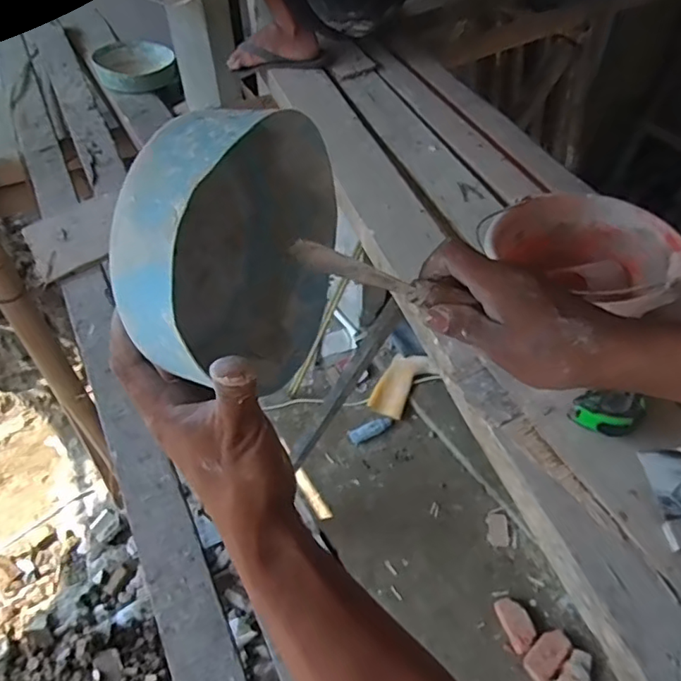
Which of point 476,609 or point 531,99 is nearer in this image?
point 531,99

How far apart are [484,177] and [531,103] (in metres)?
1.112

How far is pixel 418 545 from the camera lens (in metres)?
2.546

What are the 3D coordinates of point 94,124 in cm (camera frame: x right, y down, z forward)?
(-51.5, -45.3, 117.5)

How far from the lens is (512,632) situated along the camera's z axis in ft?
7.453

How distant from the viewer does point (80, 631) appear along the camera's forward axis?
220.9cm

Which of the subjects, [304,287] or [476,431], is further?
[476,431]

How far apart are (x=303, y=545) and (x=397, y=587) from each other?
91.22 inches

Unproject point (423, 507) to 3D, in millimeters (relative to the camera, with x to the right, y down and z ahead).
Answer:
(392, 793, 2654)

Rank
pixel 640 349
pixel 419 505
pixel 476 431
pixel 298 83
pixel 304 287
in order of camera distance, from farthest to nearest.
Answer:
pixel 419 505, pixel 298 83, pixel 476 431, pixel 304 287, pixel 640 349

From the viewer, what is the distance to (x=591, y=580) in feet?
2.016

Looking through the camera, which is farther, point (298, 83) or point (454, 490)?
point (454, 490)

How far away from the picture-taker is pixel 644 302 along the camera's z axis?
2.084ft

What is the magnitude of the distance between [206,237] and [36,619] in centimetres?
258.6

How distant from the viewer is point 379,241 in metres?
0.953

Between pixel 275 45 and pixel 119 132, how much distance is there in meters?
0.413

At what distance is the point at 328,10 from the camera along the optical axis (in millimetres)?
1198

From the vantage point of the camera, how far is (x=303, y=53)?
4.264 feet

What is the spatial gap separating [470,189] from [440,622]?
1955 millimetres

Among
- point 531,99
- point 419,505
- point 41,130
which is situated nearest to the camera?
point 41,130

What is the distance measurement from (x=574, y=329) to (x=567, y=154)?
75.82 inches

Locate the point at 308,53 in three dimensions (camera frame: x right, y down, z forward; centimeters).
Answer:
(-7.5, -66.7, 130.4)

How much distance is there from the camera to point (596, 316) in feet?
1.098
